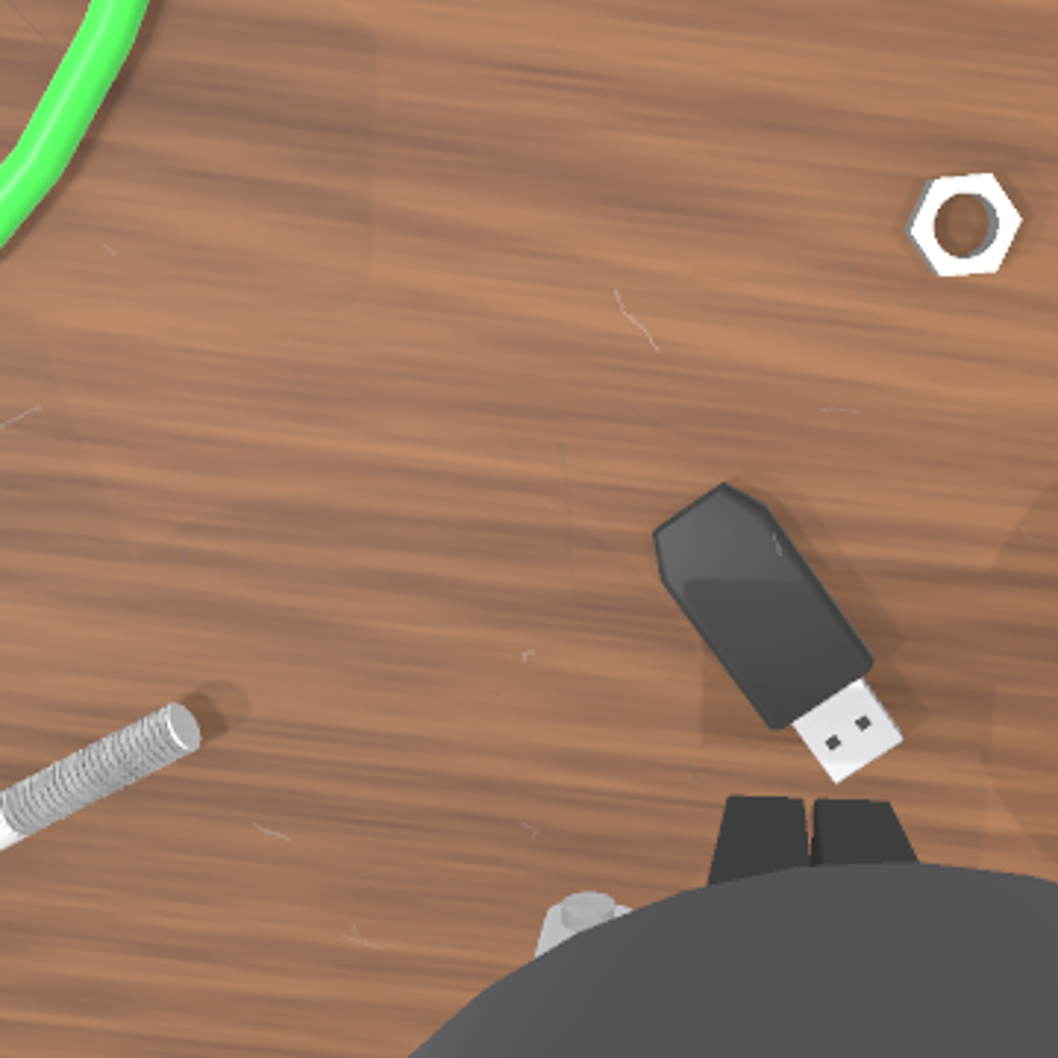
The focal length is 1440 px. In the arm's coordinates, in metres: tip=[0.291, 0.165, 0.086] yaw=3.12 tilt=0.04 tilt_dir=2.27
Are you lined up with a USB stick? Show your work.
USB stick: at (774, 627)
Going straight down, the gripper lands at: (780, 685)
Gap right in the image ≈ -0.001 m
Gap up in the image ≈ 0.009 m
Image right, in the arm's axes = (cos(yaw), sin(yaw)) = (cos(3.12), sin(3.12)) = (-1.000, 0.022)
Image up, in the arm's axes = (-sin(yaw), cos(yaw)) = (-0.022, -1.000)
Move = gap right · image right + gap up · image up = -0.001 · (-1.000, 0.022) + 0.009 · (-0.022, -1.000) = (0.001, -0.009) m
New position = tip + move = (0.291, 0.165) + (0.001, -0.009) = (0.292, 0.156) m
Distance to move = √(0.001² + (-0.009)²) = 0.009 m
Lined up (within 0.02 m)? 0.009 < 0.02, so yes
